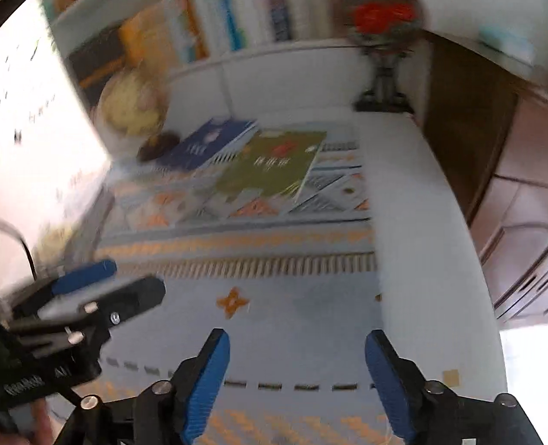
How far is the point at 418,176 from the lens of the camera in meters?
0.41

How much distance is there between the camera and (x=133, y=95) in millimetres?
492

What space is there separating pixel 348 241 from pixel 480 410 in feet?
0.99

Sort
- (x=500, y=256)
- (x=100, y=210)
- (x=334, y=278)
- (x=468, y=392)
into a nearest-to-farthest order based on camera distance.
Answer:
1. (x=468, y=392)
2. (x=334, y=278)
3. (x=500, y=256)
4. (x=100, y=210)

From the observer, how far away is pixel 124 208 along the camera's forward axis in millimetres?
523

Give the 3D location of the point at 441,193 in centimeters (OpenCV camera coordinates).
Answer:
(27.2, -5.8, 37.5)

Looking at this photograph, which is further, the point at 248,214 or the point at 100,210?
the point at 100,210

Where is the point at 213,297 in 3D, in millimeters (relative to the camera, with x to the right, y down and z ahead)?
(-79, 95, 328)

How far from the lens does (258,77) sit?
614 mm

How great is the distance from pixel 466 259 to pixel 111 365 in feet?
1.69

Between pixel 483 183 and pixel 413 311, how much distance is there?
25.3 cm

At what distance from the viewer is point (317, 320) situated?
0.28 meters

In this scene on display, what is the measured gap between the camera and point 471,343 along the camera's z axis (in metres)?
0.22

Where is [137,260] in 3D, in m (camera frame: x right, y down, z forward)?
(-0.232, 0.056, 0.406)

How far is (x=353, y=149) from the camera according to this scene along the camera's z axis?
1.603 ft

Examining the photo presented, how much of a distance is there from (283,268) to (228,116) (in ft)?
1.76

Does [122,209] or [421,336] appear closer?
[421,336]

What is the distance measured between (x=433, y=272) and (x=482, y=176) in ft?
0.64

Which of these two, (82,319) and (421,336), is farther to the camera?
(421,336)

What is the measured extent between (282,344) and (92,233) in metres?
0.48

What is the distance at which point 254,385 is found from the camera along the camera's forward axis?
0.24 meters

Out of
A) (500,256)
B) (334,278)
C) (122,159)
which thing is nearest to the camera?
(334,278)

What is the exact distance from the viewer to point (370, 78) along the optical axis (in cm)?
56.4
